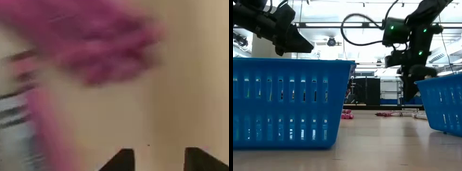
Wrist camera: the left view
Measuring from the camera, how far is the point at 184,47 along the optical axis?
0.14 metres

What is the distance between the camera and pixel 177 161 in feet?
0.49

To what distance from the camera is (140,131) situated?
146 mm

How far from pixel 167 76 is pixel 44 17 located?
54mm

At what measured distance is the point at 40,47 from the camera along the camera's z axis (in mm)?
131

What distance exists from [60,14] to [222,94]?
7.5 cm

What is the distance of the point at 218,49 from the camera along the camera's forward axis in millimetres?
147

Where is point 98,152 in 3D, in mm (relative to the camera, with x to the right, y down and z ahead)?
(-6, 27, 144)

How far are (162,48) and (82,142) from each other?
1.97 inches

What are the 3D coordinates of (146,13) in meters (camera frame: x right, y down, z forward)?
(0.013, -0.029, 0.142)

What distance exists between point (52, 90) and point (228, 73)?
0.242 feet

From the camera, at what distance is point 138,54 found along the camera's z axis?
13.7 centimetres

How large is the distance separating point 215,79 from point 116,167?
7.7cm

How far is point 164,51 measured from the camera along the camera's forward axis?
14.4 cm

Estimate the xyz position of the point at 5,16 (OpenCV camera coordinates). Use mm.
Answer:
(-39, -24, 128)

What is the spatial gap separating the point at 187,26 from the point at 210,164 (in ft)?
0.23

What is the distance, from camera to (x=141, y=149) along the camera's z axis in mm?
146

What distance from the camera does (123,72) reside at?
0.14 metres
